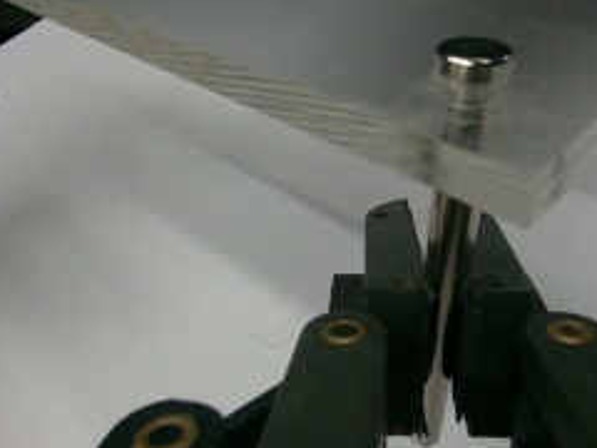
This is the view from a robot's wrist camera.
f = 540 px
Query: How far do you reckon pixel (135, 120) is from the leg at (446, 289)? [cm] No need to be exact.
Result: Around 27 centimeters.
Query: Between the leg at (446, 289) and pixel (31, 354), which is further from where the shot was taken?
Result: My answer is pixel (31, 354).
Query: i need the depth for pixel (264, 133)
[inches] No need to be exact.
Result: 10 inches from the camera.
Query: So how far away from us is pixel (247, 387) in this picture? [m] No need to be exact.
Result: It's about 0.18 meters away.
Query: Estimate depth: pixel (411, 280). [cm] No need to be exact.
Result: 8 centimeters from the camera.
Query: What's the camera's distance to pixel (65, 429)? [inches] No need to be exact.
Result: Depth: 8 inches.
